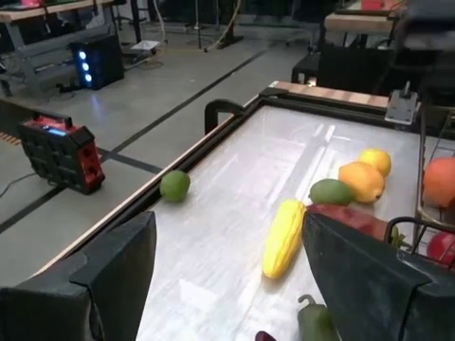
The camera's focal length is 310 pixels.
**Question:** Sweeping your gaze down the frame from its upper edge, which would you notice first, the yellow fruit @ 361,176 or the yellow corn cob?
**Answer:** The yellow fruit.

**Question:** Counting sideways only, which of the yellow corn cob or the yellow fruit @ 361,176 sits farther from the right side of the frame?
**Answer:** The yellow corn cob.

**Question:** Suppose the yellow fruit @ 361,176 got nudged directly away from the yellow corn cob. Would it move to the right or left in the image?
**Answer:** Right.

